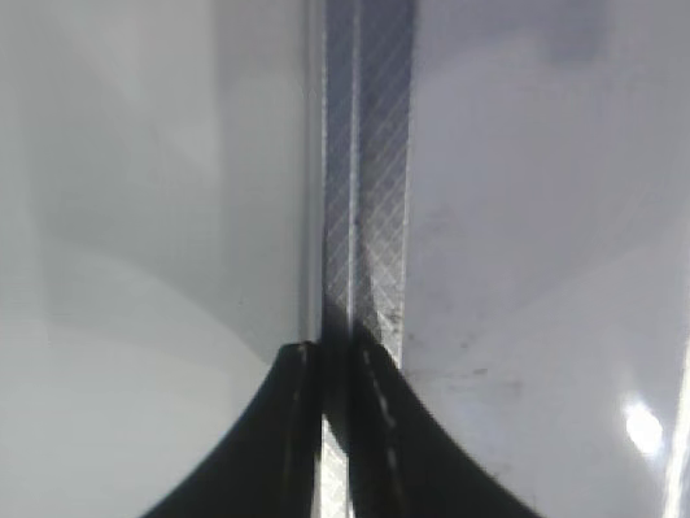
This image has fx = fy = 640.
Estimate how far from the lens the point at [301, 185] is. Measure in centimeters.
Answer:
It's 13.9 centimeters away.
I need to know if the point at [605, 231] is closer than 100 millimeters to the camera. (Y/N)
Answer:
N
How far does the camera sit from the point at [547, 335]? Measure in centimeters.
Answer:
About 15.5 centimeters from the camera.
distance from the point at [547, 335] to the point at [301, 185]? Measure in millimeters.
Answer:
Looks like 69 millimeters.
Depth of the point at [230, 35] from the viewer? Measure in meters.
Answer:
It's about 0.122 meters away.
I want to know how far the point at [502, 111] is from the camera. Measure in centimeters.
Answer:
I'd estimate 13.5 centimeters.
